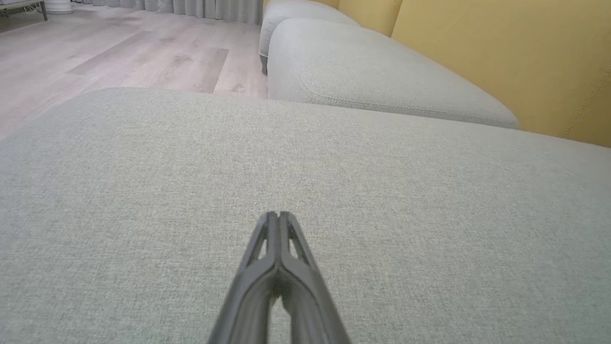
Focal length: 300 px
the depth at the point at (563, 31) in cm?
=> About 72.4 centimetres
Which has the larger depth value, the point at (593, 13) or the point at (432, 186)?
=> The point at (593, 13)
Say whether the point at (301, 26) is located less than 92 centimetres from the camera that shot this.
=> No
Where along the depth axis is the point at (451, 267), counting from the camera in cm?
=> About 21.1 centimetres
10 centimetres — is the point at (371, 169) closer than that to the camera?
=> No
